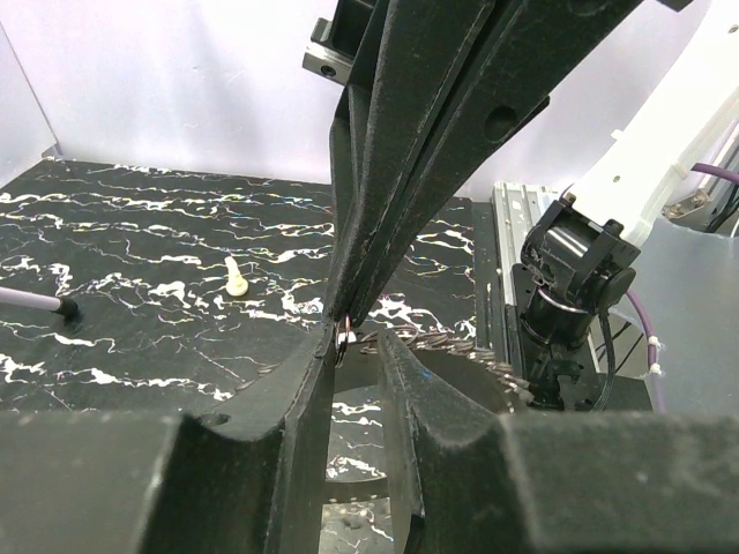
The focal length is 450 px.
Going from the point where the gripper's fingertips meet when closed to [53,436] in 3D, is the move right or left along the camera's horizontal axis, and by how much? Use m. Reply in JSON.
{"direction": "left", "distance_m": 0.020}

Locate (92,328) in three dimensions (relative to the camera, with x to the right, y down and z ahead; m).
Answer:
(-0.285, 0.051, 0.476)

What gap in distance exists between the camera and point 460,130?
113 millimetres

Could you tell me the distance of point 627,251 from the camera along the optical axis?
0.37m

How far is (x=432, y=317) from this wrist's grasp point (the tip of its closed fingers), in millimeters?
357

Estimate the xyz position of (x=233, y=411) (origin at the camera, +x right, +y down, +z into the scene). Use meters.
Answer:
(-0.022, 0.022, 0.077)

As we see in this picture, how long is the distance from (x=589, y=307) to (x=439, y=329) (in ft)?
0.49

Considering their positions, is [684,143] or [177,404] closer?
[684,143]

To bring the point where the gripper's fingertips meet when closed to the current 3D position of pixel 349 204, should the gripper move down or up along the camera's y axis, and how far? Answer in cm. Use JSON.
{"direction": "up", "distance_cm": 4.5}

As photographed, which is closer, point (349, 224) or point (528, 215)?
point (349, 224)

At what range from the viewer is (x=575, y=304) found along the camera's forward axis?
0.40 meters

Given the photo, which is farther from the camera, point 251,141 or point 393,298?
point 251,141

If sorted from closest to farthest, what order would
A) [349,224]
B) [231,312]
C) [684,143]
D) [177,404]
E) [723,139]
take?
[349,224], [684,143], [177,404], [231,312], [723,139]

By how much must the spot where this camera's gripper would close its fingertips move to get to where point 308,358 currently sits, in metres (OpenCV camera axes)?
(-0.011, 0.001, -0.040)

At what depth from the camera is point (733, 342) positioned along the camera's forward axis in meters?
0.48

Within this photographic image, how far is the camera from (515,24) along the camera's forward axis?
95 millimetres

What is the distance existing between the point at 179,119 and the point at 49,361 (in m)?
0.42

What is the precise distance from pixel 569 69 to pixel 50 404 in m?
0.48

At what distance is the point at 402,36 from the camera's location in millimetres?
99

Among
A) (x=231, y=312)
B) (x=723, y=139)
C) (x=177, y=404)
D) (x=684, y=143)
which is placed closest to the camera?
(x=684, y=143)

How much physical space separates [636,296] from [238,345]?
0.46 meters

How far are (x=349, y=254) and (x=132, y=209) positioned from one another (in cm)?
60.5

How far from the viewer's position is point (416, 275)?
547mm

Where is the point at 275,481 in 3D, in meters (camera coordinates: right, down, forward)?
(-0.011, 0.025, 0.056)

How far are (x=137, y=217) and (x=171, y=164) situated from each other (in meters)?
0.17

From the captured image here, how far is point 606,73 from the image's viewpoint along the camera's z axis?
1.865ft

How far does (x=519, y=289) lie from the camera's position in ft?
1.70
